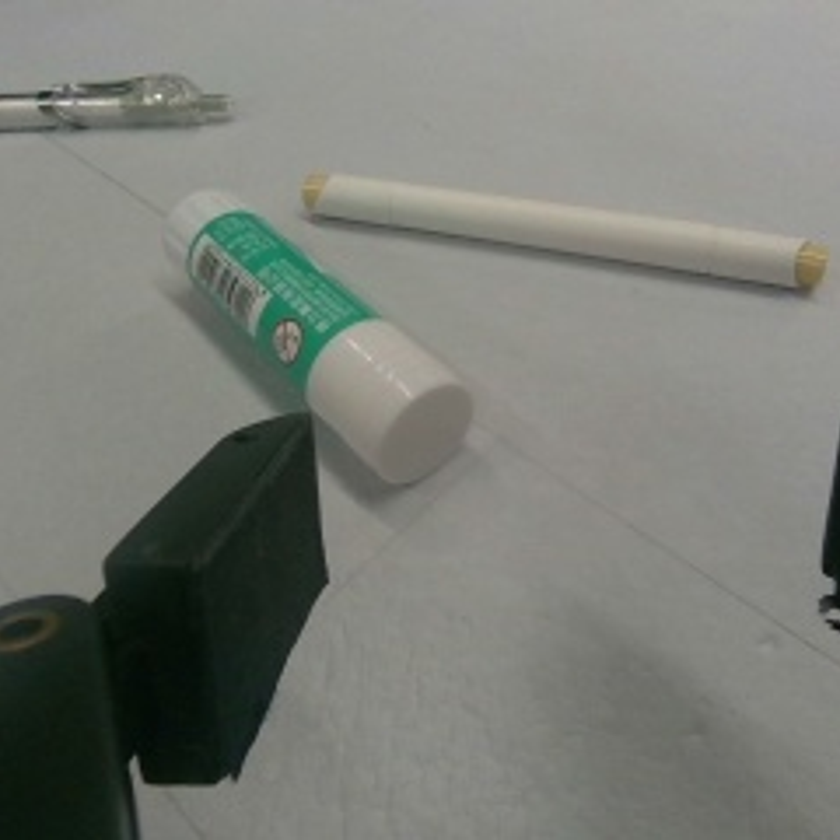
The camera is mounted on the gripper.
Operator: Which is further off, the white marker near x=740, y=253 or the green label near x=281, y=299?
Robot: The white marker is deeper.
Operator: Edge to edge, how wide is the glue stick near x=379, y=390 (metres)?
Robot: That'd be about 0.022 metres.
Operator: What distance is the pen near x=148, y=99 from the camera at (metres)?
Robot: Close to 0.261 metres.
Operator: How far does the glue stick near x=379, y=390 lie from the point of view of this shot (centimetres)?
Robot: 15.1 centimetres.
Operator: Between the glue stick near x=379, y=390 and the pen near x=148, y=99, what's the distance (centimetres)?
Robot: I get 18.1 centimetres.
